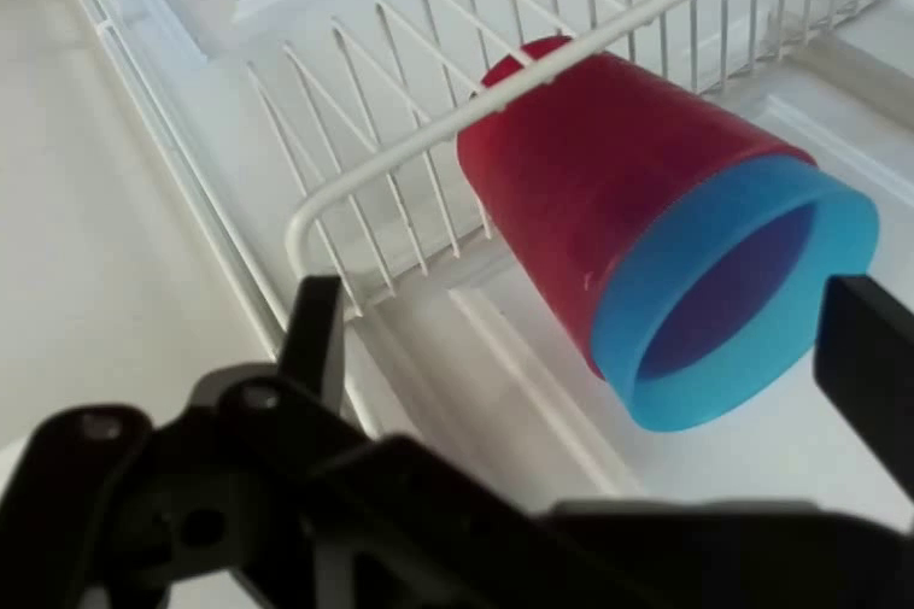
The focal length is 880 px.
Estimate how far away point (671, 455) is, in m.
0.250
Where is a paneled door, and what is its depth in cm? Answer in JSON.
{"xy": [87, 242], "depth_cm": 36.8}
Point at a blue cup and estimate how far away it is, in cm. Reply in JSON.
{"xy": [678, 255], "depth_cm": 19.1}
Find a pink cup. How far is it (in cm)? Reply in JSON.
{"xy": [605, 171], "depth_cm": 21.0}
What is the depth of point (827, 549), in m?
0.090
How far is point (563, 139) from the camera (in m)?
0.224
